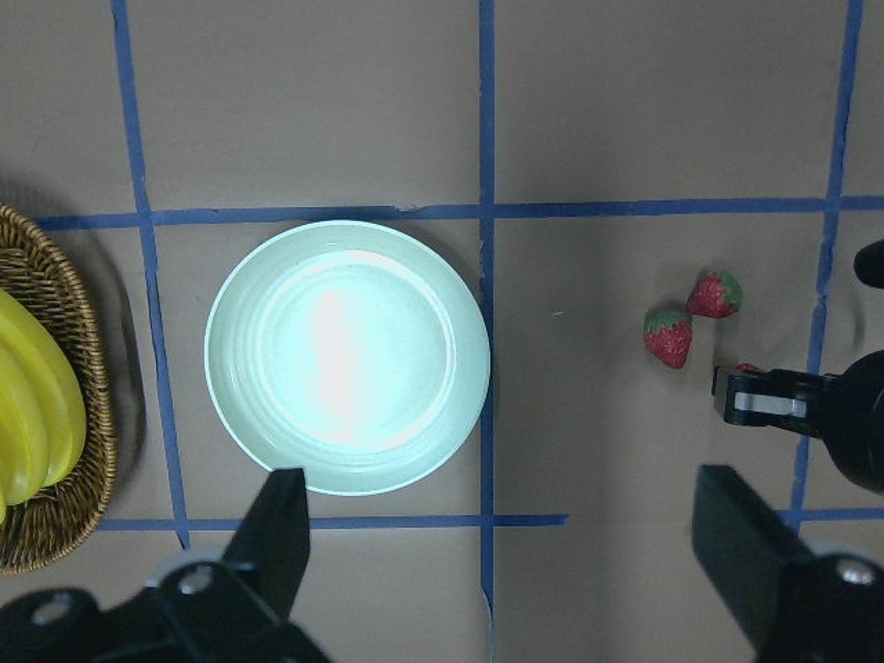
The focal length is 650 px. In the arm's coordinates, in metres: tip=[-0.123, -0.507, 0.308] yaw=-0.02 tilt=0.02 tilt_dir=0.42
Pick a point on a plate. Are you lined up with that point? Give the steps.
Plate: pixel (348, 358)
Spot straight below the gripper: (473, 302)
Offset right in the image ~ -0.090 m
Offset up in the image ~ -0.042 m
Image right, in the arm's axes = (cos(yaw), sin(yaw)) = (cos(-0.02), sin(-0.02)) = (1.000, -0.020)
Image up, in the arm's axes = (-sin(yaw), cos(yaw)) = (0.020, 1.000)
Move = offset right * image right + offset up * image up = -0.090 * (1.000, -0.020) + (-0.042) * (0.020, 1.000) = (-0.091, -0.040) m
New position = tip + move = (-0.123, -0.507) + (-0.091, -0.040) = (-0.214, -0.547) m
Distance to move = sqrt((-0.091)**2 + (-0.040)**2) = 0.099 m
Lined up (within 0.02 m)? 0.099 >= 0.02, so no
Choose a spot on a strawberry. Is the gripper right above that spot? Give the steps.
Strawberry: pixel (667, 332)
Spot straight below the gripper: (473, 302)
Offset right in the image ~ 0.131 m
Offset up in the image ~ -0.023 m
Image right, in the arm's axes = (cos(yaw), sin(yaw)) = (cos(-0.02), sin(-0.02)) = (1.000, -0.020)
Image up, in the arm's axes = (-sin(yaw), cos(yaw)) = (0.020, 1.000)
Move = offset right * image right + offset up * image up = 0.131 * (1.000, -0.020) + (-0.023) * (0.020, 1.000) = (0.131, -0.026) m
New position = tip + move = (-0.123, -0.507) + (0.131, -0.026) = (0.008, -0.533) m
Distance to move = sqrt(0.131**2 + (-0.026)**2) = 0.134 m
Lined up (within 0.02 m)? 0.134 >= 0.02, so no
